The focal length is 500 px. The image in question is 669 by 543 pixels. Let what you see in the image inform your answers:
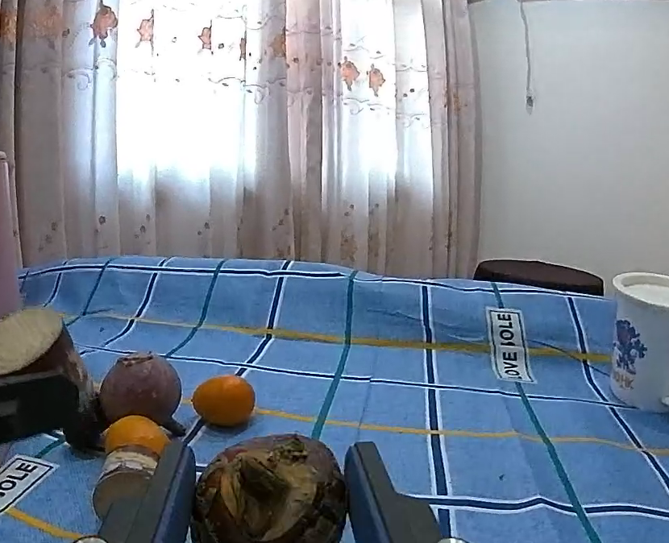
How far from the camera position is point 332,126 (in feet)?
5.81

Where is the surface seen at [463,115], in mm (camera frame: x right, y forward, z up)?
(677, 2407, 805)

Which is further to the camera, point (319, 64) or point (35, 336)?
point (319, 64)

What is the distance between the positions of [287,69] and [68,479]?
1.52 meters

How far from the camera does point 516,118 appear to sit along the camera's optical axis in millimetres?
2477

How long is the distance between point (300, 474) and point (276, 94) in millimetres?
1565

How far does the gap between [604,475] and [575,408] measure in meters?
0.11

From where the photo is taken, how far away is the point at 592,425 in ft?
1.03

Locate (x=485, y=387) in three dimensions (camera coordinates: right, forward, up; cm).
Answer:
(12.6, 38.6, -9.2)

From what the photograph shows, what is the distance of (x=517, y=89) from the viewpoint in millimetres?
2440

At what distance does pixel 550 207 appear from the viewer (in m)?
2.41

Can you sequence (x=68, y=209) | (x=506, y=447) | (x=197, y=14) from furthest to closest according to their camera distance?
(x=197, y=14) > (x=68, y=209) > (x=506, y=447)

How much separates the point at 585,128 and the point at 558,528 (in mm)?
2509

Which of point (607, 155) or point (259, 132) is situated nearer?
point (259, 132)

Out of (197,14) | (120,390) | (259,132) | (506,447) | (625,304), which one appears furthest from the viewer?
(259,132)

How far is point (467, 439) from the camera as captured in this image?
296 millimetres

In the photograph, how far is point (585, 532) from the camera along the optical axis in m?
0.20

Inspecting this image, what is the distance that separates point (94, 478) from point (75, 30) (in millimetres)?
1268

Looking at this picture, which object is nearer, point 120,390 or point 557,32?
point 120,390

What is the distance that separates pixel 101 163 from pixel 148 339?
88.8 centimetres

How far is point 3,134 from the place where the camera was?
0.95m

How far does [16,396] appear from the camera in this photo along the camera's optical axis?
113 mm

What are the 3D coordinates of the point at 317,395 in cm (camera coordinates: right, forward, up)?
(-1.1, 35.9, -9.1)
